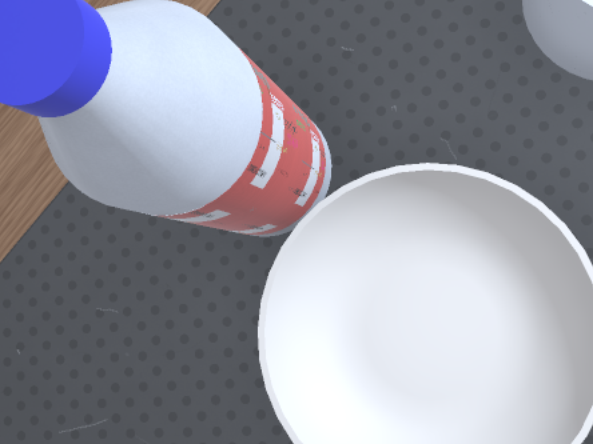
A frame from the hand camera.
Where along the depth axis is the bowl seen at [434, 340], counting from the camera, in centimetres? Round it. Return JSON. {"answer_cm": 34}
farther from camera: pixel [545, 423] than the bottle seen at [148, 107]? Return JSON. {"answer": true}
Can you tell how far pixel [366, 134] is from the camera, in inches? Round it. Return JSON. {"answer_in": 14}
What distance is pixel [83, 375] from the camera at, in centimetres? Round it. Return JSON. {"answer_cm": 38}
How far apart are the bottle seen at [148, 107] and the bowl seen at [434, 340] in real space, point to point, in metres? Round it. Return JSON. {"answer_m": 0.19}
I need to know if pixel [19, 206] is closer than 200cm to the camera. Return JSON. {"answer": true}
